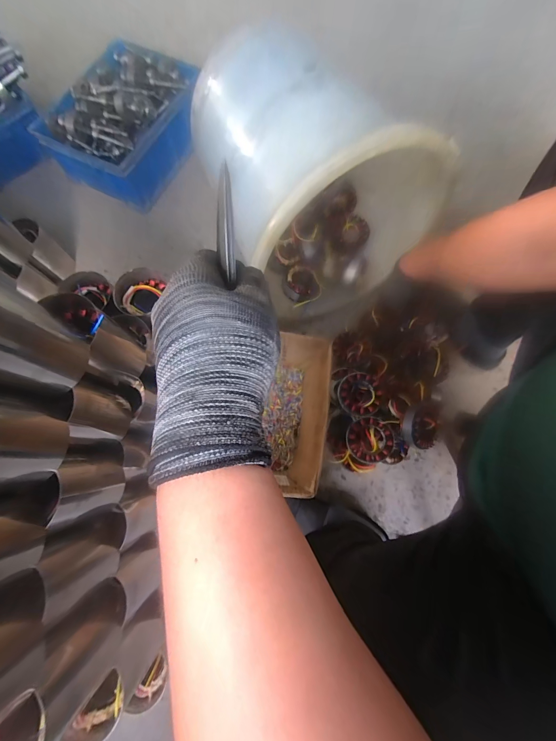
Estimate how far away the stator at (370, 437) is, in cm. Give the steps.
Endpoints: (345, 440), (395, 440)
Real size ≈ 9.9 cm
Size in pixels = 395 − 345 = 50 px
Focal length ≈ 290 px
Depth = focal length × real size ÷ size in pixels = 290 × 9.9 ÷ 50 = 57.4 cm
